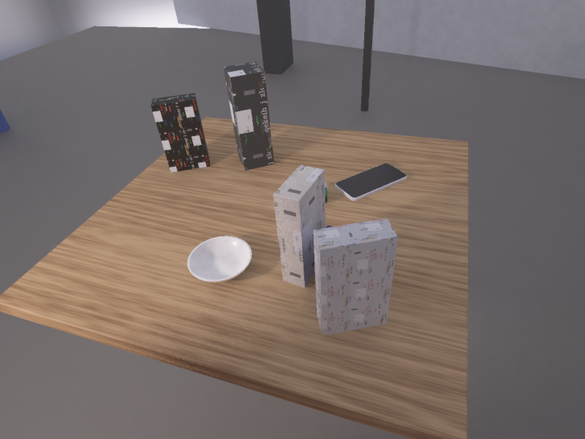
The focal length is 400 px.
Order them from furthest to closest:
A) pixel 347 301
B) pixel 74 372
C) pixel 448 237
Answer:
pixel 74 372, pixel 448 237, pixel 347 301

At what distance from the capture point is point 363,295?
51.5 cm

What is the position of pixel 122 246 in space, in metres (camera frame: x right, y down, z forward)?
(-0.315, 0.051, 0.732)

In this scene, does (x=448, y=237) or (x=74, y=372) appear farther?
(x=74, y=372)

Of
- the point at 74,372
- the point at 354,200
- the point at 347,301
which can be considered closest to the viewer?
the point at 347,301

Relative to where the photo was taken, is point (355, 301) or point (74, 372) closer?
point (355, 301)

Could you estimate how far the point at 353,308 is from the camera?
528 mm

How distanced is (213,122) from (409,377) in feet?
2.872

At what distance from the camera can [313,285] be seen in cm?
62.8

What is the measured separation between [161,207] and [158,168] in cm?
16.6

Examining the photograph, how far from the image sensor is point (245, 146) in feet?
2.878

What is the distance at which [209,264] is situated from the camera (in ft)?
2.215

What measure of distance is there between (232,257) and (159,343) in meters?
0.187

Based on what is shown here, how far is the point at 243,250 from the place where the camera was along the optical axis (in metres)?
0.683

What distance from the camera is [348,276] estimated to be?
1.597 feet

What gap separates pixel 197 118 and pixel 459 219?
57.6 cm

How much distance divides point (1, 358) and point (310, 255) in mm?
1431

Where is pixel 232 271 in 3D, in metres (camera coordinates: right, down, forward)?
(-0.101, 0.086, 0.659)

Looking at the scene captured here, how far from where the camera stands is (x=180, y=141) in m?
0.886

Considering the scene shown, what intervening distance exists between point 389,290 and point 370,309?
4.0 centimetres

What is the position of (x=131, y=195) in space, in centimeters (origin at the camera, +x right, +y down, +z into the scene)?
(-35.1, -5.2, 86.3)

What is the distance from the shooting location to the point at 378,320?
554mm
